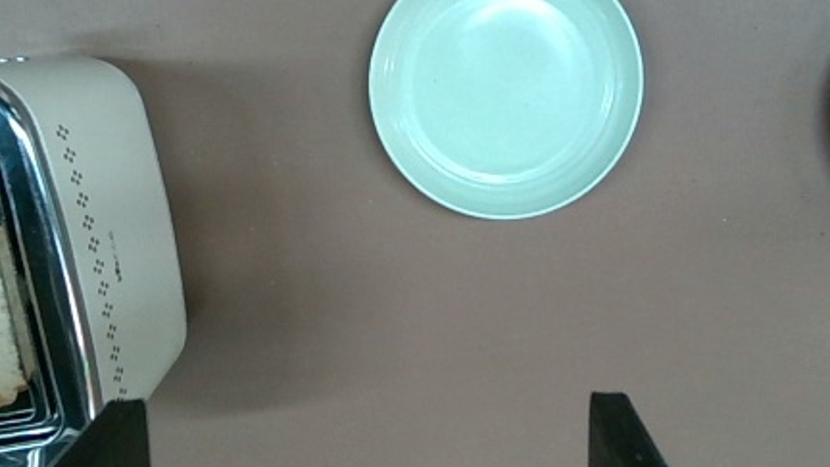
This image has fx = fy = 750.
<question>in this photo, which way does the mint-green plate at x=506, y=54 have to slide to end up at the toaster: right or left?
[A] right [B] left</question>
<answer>B</answer>
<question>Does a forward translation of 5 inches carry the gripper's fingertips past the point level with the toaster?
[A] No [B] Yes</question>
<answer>A</answer>
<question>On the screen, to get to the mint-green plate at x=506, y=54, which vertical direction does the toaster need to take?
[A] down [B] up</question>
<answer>B</answer>
